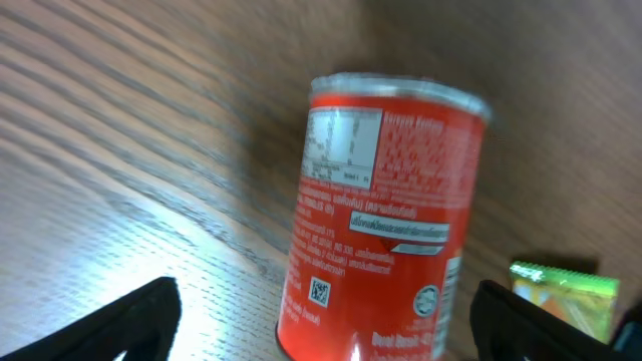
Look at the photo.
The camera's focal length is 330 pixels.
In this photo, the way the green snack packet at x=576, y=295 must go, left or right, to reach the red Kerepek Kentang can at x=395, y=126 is left.
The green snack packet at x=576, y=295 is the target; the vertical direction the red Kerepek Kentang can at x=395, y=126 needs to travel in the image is down.
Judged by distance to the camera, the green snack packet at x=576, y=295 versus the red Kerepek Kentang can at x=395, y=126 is farther.
